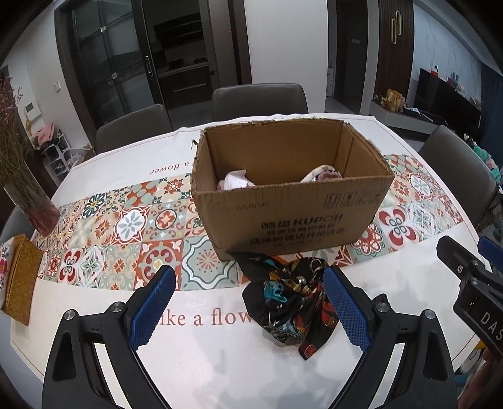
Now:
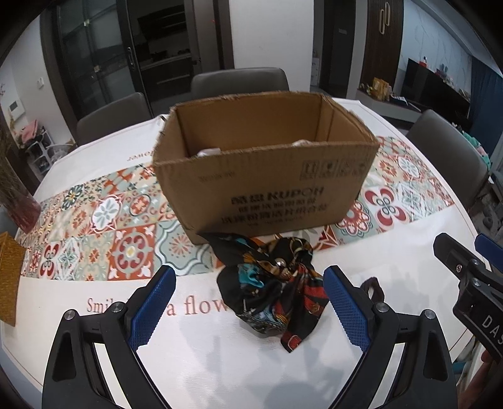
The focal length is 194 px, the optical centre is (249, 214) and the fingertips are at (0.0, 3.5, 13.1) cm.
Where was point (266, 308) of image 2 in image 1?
[288, 320]
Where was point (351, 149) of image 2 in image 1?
[369, 183]
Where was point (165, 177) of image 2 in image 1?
[203, 204]
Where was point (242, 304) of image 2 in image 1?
[266, 317]
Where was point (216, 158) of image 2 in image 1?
[252, 190]
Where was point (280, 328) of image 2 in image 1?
[299, 339]
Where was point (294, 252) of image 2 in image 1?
[313, 271]
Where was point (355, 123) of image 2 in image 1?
[373, 152]
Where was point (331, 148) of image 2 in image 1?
[352, 182]
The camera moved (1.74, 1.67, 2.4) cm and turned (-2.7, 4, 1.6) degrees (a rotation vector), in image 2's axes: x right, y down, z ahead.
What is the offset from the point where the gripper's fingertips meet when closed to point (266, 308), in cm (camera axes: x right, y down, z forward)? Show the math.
In image 1: (288, 320)
Lens distortion: too large to triangulate
Depth by eye ≈ 18.4 cm
Right of the camera ≈ 1.8 cm
Down from the camera ≈ 9.7 cm
Offset = (right, down, depth) - fingertips = (1.8, 9.7, 18.4) - (0.0, 3.5, 13.1) = (1.8, 6.2, 5.3) cm
Is that point where the fingertips would close? no
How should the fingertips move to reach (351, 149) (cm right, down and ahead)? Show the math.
In image 1: (369, 183)
Lens distortion: too large to triangulate
Depth by eye ≈ 16.4 cm
Right of the camera ≈ 10.1 cm
Down from the camera ≈ -6.3 cm
Offset = (right, down, depth) - fingertips = (10.1, -6.3, 16.4) - (0.0, 3.5, 13.1) = (10.1, -9.8, 3.3) cm
Is that point where the fingertips would close? no
